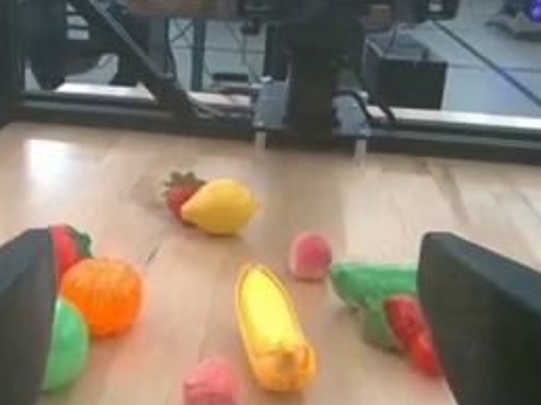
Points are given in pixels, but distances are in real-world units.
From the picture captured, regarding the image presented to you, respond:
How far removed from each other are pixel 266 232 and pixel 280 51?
10.40 inches

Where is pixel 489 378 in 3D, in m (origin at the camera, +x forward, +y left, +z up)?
(0.095, -0.028, -0.023)

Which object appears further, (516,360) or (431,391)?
(431,391)

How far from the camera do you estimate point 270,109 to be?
79.6 cm

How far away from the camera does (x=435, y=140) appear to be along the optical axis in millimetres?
771

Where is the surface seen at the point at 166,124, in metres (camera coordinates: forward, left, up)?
(0.777, 0.122, 0.091)

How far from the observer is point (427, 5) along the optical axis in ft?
1.928

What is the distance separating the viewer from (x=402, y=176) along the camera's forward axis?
0.709m

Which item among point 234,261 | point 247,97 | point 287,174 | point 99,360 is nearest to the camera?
point 99,360

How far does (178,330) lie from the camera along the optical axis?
42.6 centimetres

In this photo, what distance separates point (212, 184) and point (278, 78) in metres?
0.290

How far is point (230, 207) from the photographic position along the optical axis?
535 millimetres

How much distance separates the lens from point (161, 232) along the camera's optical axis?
0.547 meters

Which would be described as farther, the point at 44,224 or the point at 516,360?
the point at 44,224

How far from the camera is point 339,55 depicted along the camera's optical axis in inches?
28.69

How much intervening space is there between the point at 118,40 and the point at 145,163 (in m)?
0.156

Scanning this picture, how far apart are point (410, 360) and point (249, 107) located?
47.3 centimetres

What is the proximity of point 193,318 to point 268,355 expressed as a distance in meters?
0.082

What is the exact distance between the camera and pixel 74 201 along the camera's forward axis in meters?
0.588

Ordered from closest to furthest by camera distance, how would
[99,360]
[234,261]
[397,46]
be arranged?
[99,360], [234,261], [397,46]

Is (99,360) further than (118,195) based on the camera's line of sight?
No

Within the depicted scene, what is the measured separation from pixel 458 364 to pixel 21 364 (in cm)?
6.1

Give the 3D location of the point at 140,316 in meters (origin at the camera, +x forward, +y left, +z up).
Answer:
(0.435, 0.084, -0.073)
